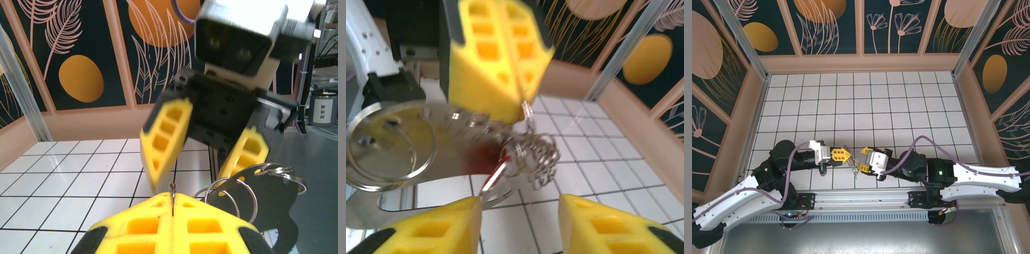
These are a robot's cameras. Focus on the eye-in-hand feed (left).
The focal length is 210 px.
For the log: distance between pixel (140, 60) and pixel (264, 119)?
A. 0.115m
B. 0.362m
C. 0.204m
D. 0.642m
D

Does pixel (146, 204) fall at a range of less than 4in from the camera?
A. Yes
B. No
A

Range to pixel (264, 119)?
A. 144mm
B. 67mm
A

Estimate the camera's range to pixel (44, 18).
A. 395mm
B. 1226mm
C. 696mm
C

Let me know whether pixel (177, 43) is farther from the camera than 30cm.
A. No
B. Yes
B

